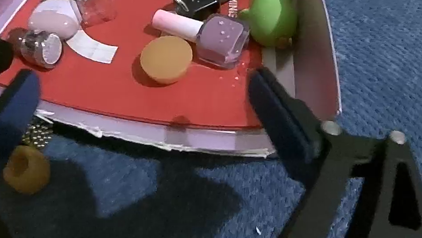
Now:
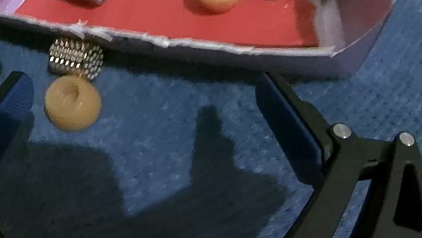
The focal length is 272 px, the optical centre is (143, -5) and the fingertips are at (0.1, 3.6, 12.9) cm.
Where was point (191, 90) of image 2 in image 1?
[132, 165]
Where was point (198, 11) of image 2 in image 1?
[145, 82]
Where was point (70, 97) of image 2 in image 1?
[21, 165]
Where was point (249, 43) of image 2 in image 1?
[192, 121]
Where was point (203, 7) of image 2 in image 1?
[150, 79]
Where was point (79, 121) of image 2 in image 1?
[29, 187]
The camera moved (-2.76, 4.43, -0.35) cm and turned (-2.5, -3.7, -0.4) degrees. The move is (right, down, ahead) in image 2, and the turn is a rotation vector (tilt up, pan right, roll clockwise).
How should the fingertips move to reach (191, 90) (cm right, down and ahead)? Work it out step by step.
Match in image 1: (132, 165)
Lens distortion: too large to triangulate
Depth by eye ≈ 15.8 cm
Right of the camera ≈ 2.9 cm
Down from the camera ≈ 5.8 cm
Offset = (right, down, depth) - fingertips = (2.9, 5.8, 15.8) - (0.1, 3.6, 12.9) = (2.8, 2.2, 2.9) cm
Would closing now pinch that exact spot? no
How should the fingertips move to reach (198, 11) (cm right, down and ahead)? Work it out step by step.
Match in image 1: (145, 82)
Lens distortion: small
Corrected for the turn = (145, 82) rotated by (2.5, 3.7, 0.4) degrees = (162, 69)
Disparity in y = 69 - 11 = 58 px
Pixels from centre = 69 - (-5) = 74 px
Depth = (focal length × move down - pixels from centre × move ahead) / disparity = (272 × 4.43 - 74 × (-0.35)) / 58 = (1204.96 - (-25.9)) / 58 = 1230.86 / 58 = 21.2 cm
Right of the camera = (x - centre x) × depth / focal length = (198 - 143) × 21.2 / 272 = 4.3 cm
Down from the camera = (y - centre y) × depth / focal length = (11 - (-5)) × 21.2 / 272 = 1.2 cm
Offset = (right, down, depth) - fingertips = (4.3, 1.2, 21.2) - (0.1, 3.6, 12.9) = (4.2, -2.4, 8.3) cm
Would closing now pinch that exact spot? no
